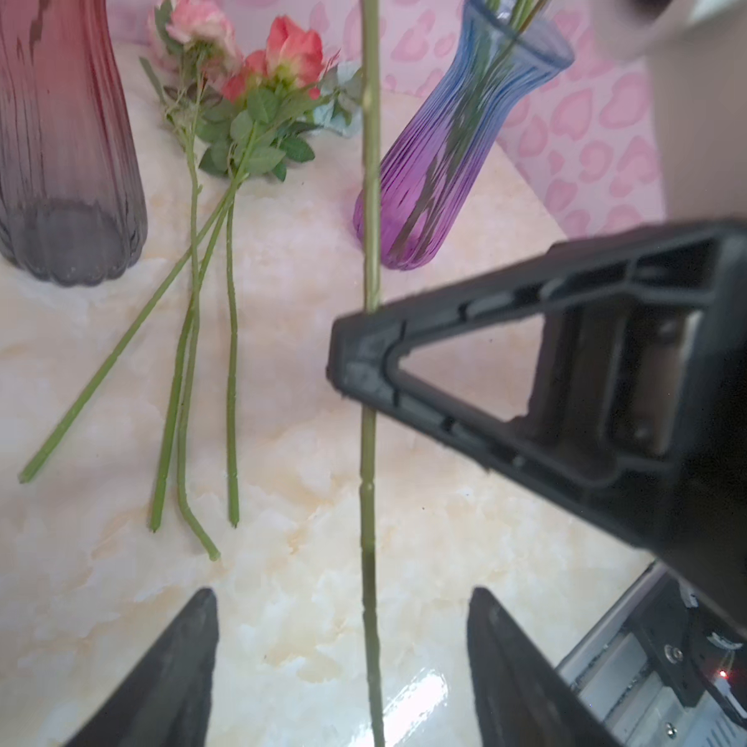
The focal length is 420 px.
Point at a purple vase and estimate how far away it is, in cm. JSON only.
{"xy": [502, 66], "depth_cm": 31.2}
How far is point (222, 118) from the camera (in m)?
0.431
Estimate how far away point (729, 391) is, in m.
0.085
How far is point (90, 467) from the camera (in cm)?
26.1
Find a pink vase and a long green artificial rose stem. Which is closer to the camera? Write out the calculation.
Pink vase: pixel (54, 149), depth ≈ 23.5 cm
Long green artificial rose stem: pixel (233, 366), depth ≈ 32.9 cm
Compare the depths: 23.5 < 32.9
Closer to the camera: pink vase
